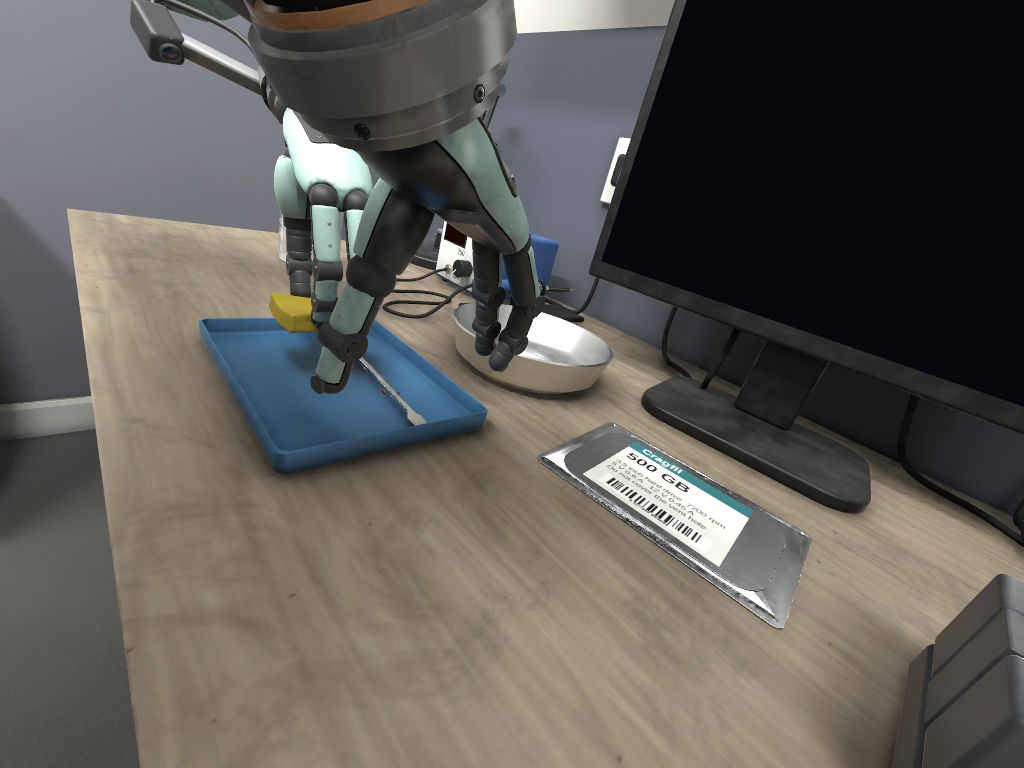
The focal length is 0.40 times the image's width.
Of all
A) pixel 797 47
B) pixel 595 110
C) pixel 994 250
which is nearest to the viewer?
pixel 994 250

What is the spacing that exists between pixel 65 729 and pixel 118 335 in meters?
0.800

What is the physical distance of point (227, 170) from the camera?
1.174m

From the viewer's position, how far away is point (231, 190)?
3.937 feet

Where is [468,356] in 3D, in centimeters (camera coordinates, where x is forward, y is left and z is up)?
(35.5, 3.6, 2.2)

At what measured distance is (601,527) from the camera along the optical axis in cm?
22.7

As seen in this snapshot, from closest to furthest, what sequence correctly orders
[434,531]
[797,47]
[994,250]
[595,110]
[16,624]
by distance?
[434,531] → [994,250] → [797,47] → [595,110] → [16,624]

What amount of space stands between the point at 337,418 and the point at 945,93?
0.426 metres

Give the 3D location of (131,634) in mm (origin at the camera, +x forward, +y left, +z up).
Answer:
(130, 114, -75)

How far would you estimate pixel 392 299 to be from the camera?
49.3cm

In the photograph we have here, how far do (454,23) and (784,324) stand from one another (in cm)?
34.6

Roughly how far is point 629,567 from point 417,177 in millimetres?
187

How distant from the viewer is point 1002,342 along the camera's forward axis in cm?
27.6

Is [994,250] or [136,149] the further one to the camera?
[136,149]

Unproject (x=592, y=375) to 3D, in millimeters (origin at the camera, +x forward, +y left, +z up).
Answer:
(355, -66, 7)

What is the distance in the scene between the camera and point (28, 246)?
1.001 m

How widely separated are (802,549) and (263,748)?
27.2cm

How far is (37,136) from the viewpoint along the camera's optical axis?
0.936 meters

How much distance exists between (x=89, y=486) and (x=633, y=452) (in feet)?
4.466

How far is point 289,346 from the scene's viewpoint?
0.320 meters

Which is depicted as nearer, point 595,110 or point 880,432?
point 880,432

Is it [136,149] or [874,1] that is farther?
[136,149]

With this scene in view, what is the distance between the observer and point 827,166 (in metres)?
0.314
